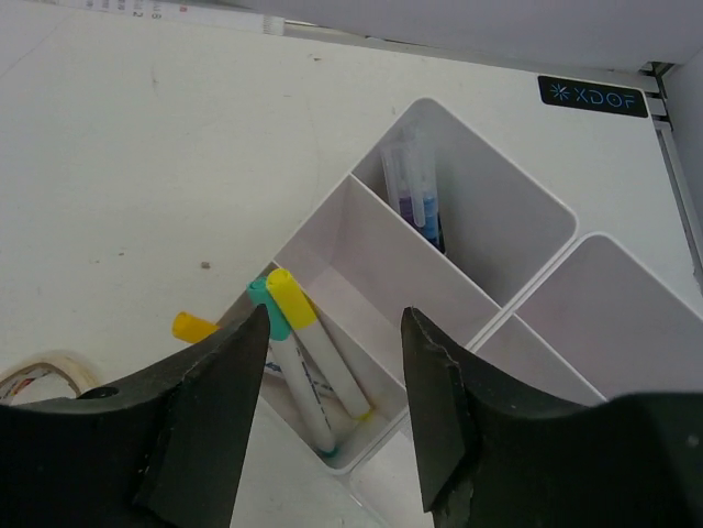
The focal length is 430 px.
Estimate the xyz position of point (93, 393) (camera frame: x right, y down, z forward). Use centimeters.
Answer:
(-4.7, 2.2, 7.7)

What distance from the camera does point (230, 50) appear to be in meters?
0.360

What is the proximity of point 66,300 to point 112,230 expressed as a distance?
54mm

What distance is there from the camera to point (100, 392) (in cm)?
7.7

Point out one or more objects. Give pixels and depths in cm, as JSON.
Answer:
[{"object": "tray", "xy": [500, 163], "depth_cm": 19.4}]

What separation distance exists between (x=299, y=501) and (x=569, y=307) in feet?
0.619

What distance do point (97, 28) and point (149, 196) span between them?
0.165 meters

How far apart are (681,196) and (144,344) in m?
0.480

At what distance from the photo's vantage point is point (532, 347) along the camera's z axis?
191 mm

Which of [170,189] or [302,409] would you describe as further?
[170,189]

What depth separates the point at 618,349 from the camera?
8.57 inches

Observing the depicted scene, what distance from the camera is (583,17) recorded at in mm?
394

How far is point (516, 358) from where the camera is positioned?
0.672ft

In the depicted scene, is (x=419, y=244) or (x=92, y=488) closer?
(x=92, y=488)

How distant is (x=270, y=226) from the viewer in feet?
1.016

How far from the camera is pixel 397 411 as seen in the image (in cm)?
19.6

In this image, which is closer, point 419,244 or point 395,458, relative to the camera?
point 419,244

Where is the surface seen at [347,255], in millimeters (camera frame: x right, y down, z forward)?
(-3, -9, 266)
